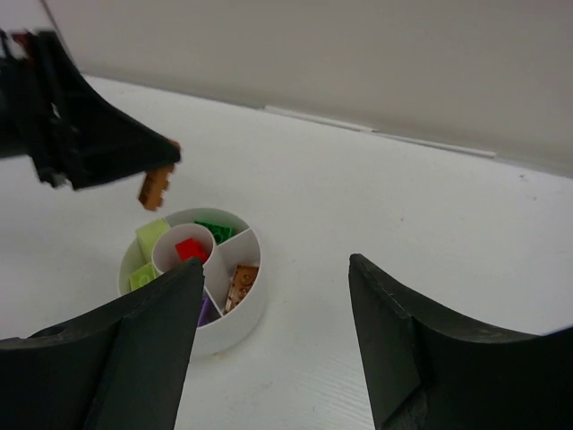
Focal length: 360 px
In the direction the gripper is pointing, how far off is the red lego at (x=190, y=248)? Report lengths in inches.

4.9

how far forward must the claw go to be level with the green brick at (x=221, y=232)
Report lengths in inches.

6.6

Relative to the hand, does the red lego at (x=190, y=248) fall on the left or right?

left

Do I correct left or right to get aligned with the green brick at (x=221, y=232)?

left

